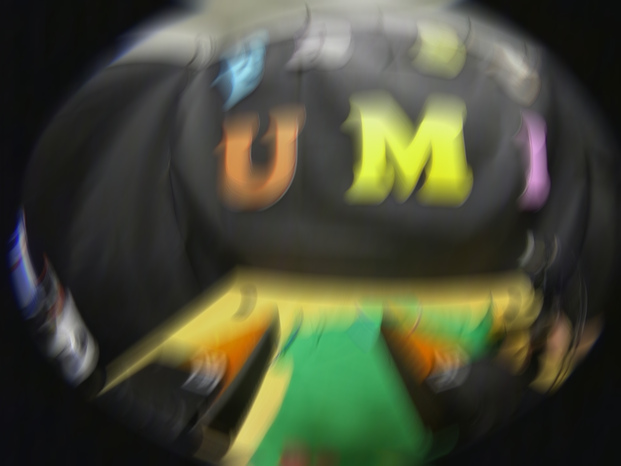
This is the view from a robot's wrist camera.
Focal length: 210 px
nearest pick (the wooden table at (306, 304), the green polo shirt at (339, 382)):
the green polo shirt
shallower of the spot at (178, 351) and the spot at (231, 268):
the spot at (178, 351)
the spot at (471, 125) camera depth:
371 millimetres
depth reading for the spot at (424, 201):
471 millimetres
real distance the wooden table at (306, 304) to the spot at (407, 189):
448 millimetres
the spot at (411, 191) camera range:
477 millimetres
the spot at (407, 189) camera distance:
476 millimetres
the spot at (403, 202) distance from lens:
489 millimetres
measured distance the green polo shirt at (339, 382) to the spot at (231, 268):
582 millimetres
